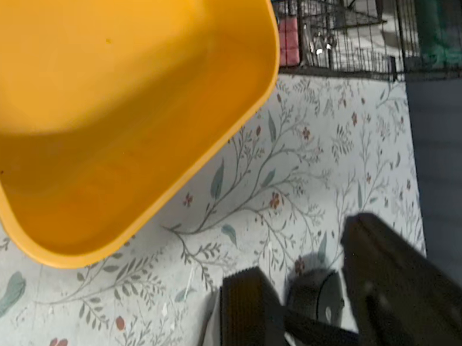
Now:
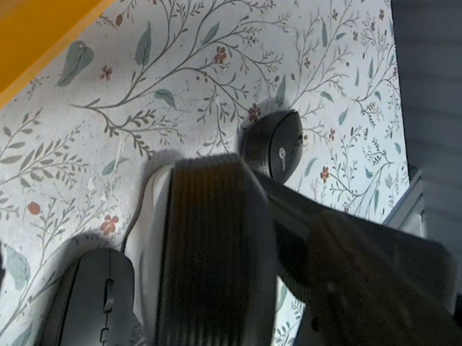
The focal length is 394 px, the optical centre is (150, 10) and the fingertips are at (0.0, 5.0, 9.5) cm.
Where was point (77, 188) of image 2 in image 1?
[154, 310]
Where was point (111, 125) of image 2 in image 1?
[186, 252]
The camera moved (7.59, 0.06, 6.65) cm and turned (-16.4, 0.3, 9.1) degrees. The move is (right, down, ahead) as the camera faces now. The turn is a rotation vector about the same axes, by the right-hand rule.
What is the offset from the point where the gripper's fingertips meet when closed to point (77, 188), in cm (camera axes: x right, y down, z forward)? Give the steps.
Same point in image 1: (154, 310)
Lens distortion: small
Without the rotation = (154, 310) rotated by (16.4, -0.3, -9.1) degrees = (184, 157)
Shift in x = 184 - 77 = 107 px
Pixels from centre = 184 - 150 = 34 px
Depth = (focal length * move right - pixels from centre * move ahead) / shift = (394 * 7.59 - 34 * 6.65) / 107 = (2990.46 - 226.1) / 107 = 2764.36 / 107 = 25.8 cm
Right of the camera ≈ -4.8 cm
Down from the camera ≈ 10.9 cm
From the fingertips = (right, down, depth) - fingertips = (-4.8, 10.9, 25.8) - (0.0, 5.0, 9.5) = (-4.8, 5.9, 16.3) cm
Between the fingers? no
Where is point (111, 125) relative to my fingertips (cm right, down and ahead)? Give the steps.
Same point in image 1: (186, 252)
Lens distortion: small
Without the rotation = (186, 252) rotated by (16.4, -0.3, -9.1) degrees = (205, 110)
Shift in x = 205 - 111 = 94 px
Pixels from centre = 205 - 150 = 55 px
Depth = (focal length * move right - pixels from centre * move ahead) / shift = (394 * 7.59 - 55 * 6.65) / 94 = (2990.46 - 365.75) / 94 = 2624.71 / 94 = 27.9 cm
Right of the camera ≈ -2.7 cm
Down from the camera ≈ 7.6 cm
From the fingertips = (right, down, depth) - fingertips = (-2.7, 7.6, 27.9) - (0.0, 5.0, 9.5) = (-2.7, 2.6, 18.4) cm
Between the fingers? no
